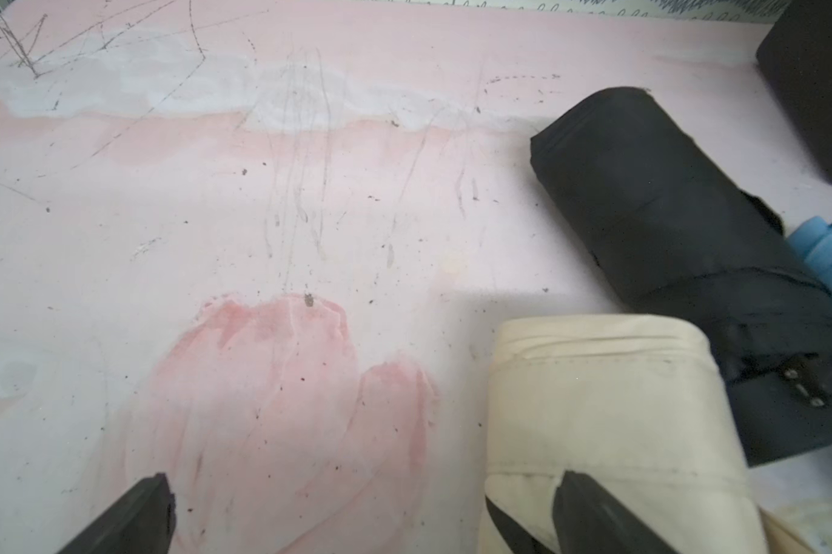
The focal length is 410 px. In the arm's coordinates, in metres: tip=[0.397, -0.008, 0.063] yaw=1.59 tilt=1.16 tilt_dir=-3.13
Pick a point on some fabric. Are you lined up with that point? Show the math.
Fabric: pixel (609, 403)
Where the gripper would land, going straight down: (362, 536)
Offset right in the image ≈ 0.066 m
Offset up in the image ≈ 0.022 m
Image right, in the arm's axes = (cos(yaw), sin(yaw)) = (cos(1.59), sin(1.59)) = (-0.019, 1.000)
Image up, in the arm's axes = (-sin(yaw), cos(yaw)) = (-1.000, -0.019)
Move = offset right * image right + offset up * image up = 0.066 * (-0.019, 1.000) + 0.022 * (-1.000, -0.019) = (-0.023, 0.066) m
Target = tip + move = (0.397, -0.008) + (-0.023, 0.066) = (0.374, 0.058) m
Distance to move = sqrt((-0.023)^2 + 0.066^2) = 0.070 m
Lined up (within 0.02 m)? 0.070 >= 0.02, so no
